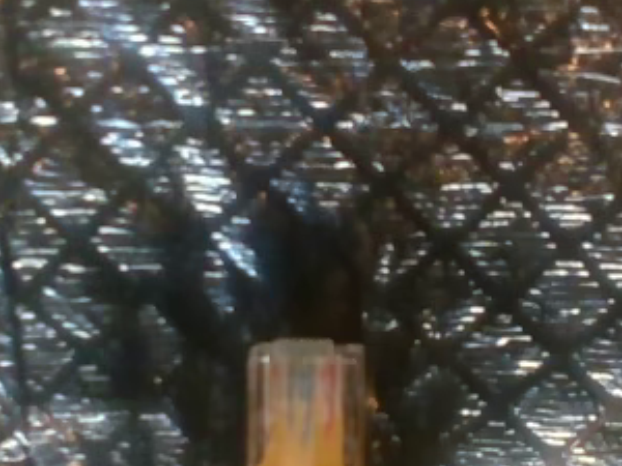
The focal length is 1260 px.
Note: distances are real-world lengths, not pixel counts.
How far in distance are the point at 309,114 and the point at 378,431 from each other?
0.035 m

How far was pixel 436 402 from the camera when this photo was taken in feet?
0.438

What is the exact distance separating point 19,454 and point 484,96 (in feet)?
0.201

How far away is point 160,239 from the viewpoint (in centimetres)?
12.7

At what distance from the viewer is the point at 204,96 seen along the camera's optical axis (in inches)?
4.82

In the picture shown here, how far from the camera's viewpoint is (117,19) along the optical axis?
0.120m

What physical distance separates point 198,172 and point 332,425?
2.8 centimetres

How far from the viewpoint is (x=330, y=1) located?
4.72 inches

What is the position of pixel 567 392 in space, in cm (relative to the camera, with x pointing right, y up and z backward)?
(2.7, -1.7, -13.4)

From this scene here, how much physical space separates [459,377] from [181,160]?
0.037 m

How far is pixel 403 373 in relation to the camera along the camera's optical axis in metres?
0.132

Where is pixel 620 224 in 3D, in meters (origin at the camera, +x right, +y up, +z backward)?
(0.031, 0.001, -0.128)

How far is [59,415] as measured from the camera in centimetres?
13.3

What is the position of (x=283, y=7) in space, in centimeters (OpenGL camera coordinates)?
(-0.3, 2.1, -12.0)

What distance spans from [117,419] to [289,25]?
0.148ft

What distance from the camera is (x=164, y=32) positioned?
0.395 ft

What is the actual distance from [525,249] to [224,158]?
32 mm

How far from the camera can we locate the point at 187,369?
0.132m
